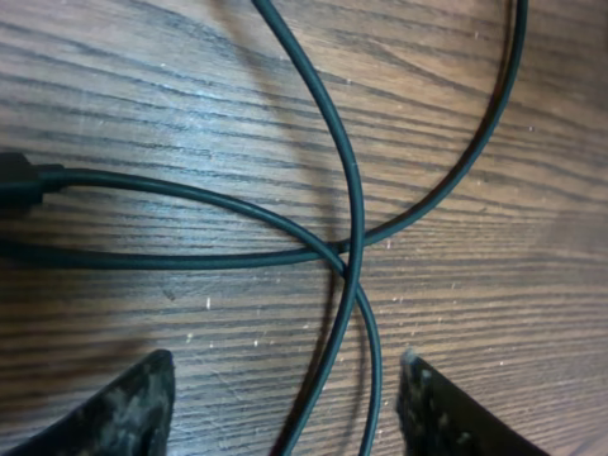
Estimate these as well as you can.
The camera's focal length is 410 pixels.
Q: Which has more distance from the camera: the point at x=6, y=345 or the point at x=527, y=340?
A: point at x=527, y=340
Q: If I drew a straight line from the point at x=527, y=340 to the point at x=495, y=39, how long would it be? (in centimeters) Roughly is fine. Leave out the unit.
A: 13
Q: distance from the point at x=275, y=361 to the point at x=494, y=253? (in centimeters) Roughly is fine. Leave out the unit.
A: 10
Q: Which is closest to the camera between the point at x=369, y=81 and the point at x=494, y=253?
A: point at x=369, y=81
Q: Depth reading at the point at x=275, y=361? (in centimeters) Roughly is fine. Leave out the unit.
A: 13
